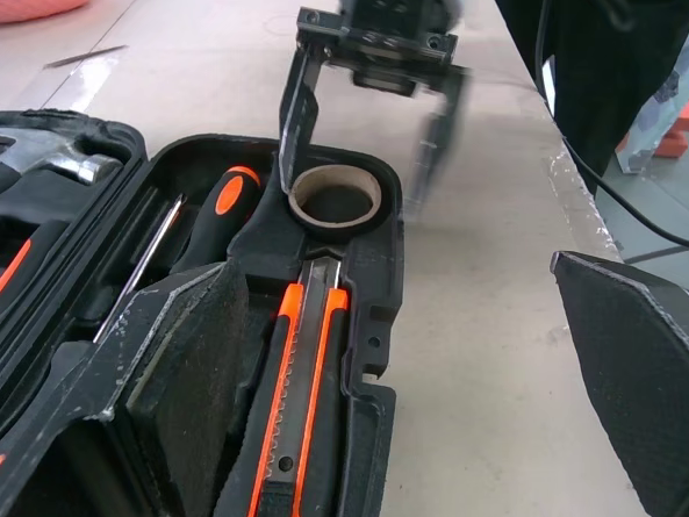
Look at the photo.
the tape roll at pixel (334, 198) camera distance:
9.4 inches
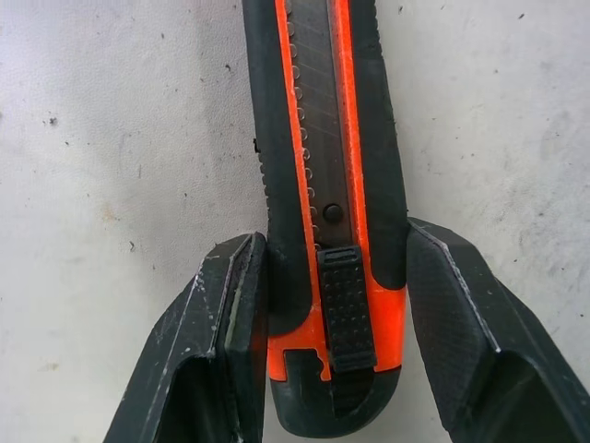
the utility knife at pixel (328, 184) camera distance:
3.6 inches
